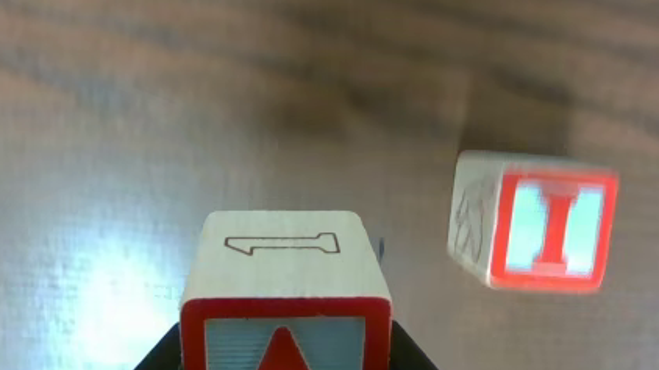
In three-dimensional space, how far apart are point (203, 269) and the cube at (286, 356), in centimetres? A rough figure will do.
2 centimetres.
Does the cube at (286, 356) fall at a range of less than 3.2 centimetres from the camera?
No.
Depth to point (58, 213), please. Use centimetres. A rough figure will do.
14 centimetres.
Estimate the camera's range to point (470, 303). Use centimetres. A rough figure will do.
16 centimetres.
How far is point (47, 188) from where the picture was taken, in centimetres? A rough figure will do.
14 centimetres.
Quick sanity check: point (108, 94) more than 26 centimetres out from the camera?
No.
